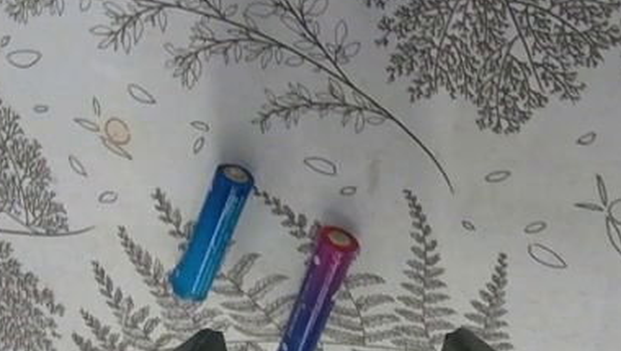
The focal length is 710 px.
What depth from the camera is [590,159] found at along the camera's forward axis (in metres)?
0.157

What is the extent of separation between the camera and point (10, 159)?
215 millimetres

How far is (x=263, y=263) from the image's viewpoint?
0.648 ft

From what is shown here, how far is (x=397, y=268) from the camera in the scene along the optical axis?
18.3cm

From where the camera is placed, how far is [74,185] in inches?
8.28

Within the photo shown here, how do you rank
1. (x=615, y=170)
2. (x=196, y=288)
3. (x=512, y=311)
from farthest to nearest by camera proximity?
(x=196, y=288), (x=512, y=311), (x=615, y=170)

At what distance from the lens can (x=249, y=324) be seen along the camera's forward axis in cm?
20.7

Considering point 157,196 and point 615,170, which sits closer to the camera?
point 615,170

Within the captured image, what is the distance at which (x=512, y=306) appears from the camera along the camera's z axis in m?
0.176

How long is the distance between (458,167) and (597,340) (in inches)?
2.24

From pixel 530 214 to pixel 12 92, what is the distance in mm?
145

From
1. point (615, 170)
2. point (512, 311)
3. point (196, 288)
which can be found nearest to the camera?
point (615, 170)

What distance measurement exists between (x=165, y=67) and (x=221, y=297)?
6.8cm

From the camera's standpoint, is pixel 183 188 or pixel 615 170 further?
pixel 183 188

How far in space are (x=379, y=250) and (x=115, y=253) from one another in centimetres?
8.3

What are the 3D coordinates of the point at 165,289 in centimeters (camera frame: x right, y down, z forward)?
(-4.4, 3.5, 21.4)

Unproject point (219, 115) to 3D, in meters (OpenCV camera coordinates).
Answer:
(-0.023, -0.015, 0.185)

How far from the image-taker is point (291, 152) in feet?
0.597

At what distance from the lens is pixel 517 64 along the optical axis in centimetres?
15.5

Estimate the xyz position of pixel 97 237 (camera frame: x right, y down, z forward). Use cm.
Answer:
(-6.4, 1.9, 21.5)

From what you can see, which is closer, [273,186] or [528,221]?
[528,221]

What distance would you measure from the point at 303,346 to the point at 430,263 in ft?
0.141

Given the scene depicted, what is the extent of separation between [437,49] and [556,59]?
26mm
